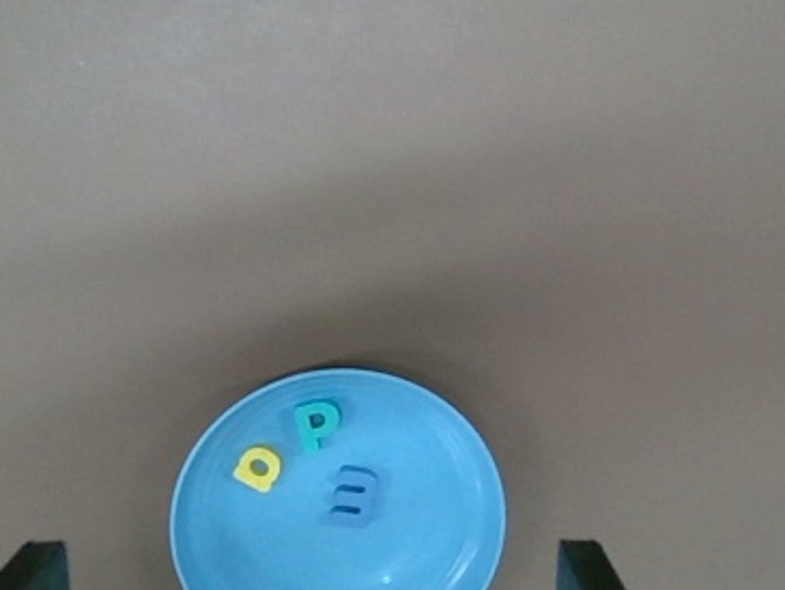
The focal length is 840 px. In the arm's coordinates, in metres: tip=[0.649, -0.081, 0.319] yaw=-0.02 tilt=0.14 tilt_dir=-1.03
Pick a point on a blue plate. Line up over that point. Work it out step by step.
Blue plate: pixel (340, 502)
Where the gripper would land: (308, 237)
Offset right in the image ~ 0.015 m
Offset up in the image ~ -0.162 m
Image right, in the arm's axes = (cos(yaw), sin(yaw)) = (cos(-0.02), sin(-0.02)) = (1.000, -0.020)
Image up, in the arm's axes = (-sin(yaw), cos(yaw)) = (0.020, 1.000)
Move = offset right * image right + offset up * image up = 0.015 * (1.000, -0.020) + (-0.162) * (0.020, 1.000) = (0.012, -0.162) m
Target = tip + move = (0.649, -0.081) + (0.012, -0.162) = (0.661, -0.243) m
Length of the move = sqrt(0.012**2 + (-0.162)**2) = 0.162 m
Lined up already (within 0.02 m)? 0.162 >= 0.02, so no
